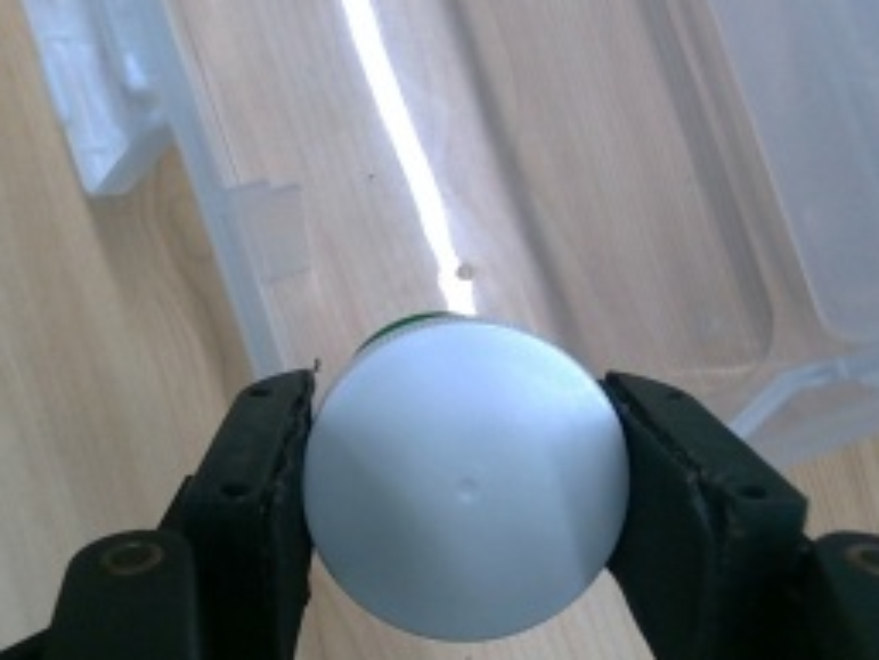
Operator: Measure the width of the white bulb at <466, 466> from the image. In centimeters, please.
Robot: I'd estimate 3.8 centimeters.
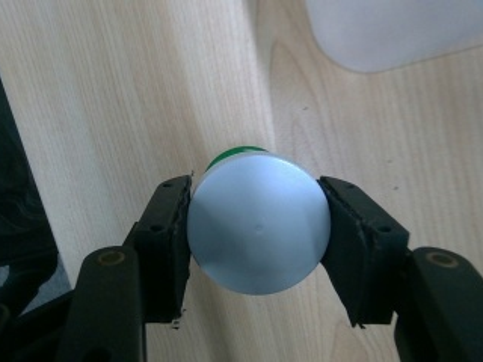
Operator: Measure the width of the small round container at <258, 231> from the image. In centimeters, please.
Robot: I'd estimate 3.7 centimeters.
